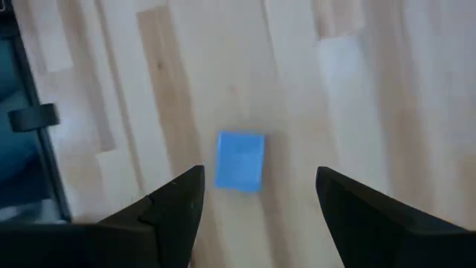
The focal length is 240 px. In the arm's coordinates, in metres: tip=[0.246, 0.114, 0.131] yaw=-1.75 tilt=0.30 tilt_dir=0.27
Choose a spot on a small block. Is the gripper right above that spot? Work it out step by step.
Small block: at (241, 161)
Spot straight below the gripper: (267, 140)
Offset right in the picture ≈ -0.023 m
Offset up in the picture ≈ -0.017 m
Picture right, in the arm's axes = (cos(yaw), sin(yaw)) = (cos(-1.75), sin(-1.75)) = (-0.178, -0.984)
Picture up, in the arm's axes = (-sin(yaw), cos(yaw)) = (0.984, -0.178)
Move = offset right · picture right + offset up · picture up = -0.023 · (-0.178, -0.984) + (-0.017) · (0.984, -0.178) = (-0.013, 0.026) m
Target = tip + move = (0.246, 0.114) + (-0.013, 0.026) = (0.233, 0.140) m
Length of the move = √((-0.013)² + 0.026²) = 0.029 m
Lined up (within 0.02 m)? 0.029 ≥ 0.02, so no
